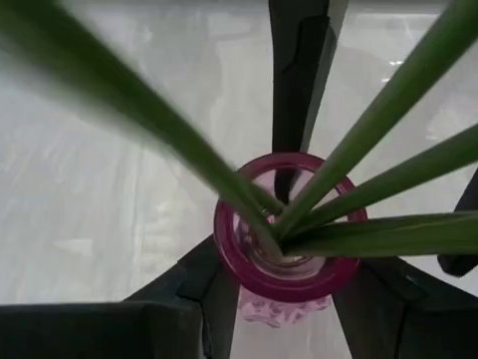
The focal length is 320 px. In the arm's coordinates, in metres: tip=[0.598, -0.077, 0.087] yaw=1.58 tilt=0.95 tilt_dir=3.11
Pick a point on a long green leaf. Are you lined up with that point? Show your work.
Long green leaf: pixel (331, 242)
Spot straight below the gripper: (283, 238)
Offset right in the picture ≈ 0.005 m
Offset up in the picture ≈ -0.019 m
Picture right, in the arm's axes = (cos(yaw), sin(yaw)) = (cos(1.58), sin(1.58)) = (-0.009, 1.000)
Picture up, in the arm's axes = (-sin(yaw), cos(yaw)) = (-1.000, -0.009)
Move = offset right × picture right + offset up × picture up = 0.005 × (-0.009, 1.000) + (-0.019) × (-1.000, -0.009) = (0.019, 0.005) m
New position = tip + move = (0.598, -0.077) + (0.019, 0.005) = (0.617, -0.072) m
Distance to move = √(0.019² + 0.005²) = 0.01965 m
Lined up (within 0.02 m)? 0.01965 < 0.02, so yes
